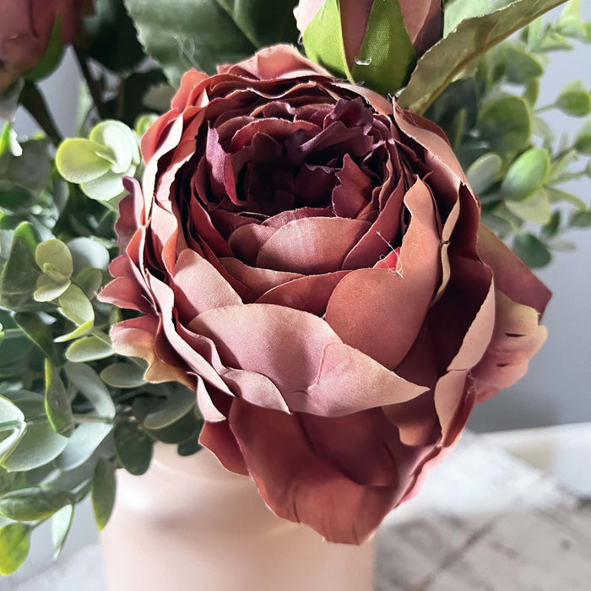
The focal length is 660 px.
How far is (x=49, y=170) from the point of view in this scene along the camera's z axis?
0.78 ft

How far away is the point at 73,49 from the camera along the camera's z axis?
0.28m

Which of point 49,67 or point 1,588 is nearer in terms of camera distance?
point 49,67

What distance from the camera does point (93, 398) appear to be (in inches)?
9.6

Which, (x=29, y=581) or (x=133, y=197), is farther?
(x=29, y=581)

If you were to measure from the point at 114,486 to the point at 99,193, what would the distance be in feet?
0.36

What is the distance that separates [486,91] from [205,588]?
0.25m

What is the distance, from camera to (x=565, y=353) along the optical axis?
651 mm

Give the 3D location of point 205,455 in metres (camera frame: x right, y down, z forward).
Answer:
(-0.04, 0.07, 0.29)

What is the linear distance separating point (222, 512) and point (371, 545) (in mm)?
98

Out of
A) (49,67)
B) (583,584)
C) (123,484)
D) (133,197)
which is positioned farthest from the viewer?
(583,584)

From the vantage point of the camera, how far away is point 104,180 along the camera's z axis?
22 centimetres

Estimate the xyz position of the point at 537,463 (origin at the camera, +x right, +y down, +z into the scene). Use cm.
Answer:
(24, 17, 66)

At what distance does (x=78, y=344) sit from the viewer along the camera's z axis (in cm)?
21

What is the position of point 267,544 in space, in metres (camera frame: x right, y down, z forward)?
(-0.01, 0.11, 0.30)

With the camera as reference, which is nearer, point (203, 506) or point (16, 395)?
point (16, 395)

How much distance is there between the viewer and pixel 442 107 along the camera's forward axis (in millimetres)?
259

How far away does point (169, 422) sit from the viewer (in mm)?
235

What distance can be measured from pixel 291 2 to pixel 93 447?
174 millimetres

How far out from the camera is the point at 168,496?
292mm

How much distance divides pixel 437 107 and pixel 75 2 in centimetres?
14

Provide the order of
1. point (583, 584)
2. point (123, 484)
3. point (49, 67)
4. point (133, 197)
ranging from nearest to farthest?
point (133, 197)
point (49, 67)
point (123, 484)
point (583, 584)

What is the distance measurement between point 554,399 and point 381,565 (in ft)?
1.05
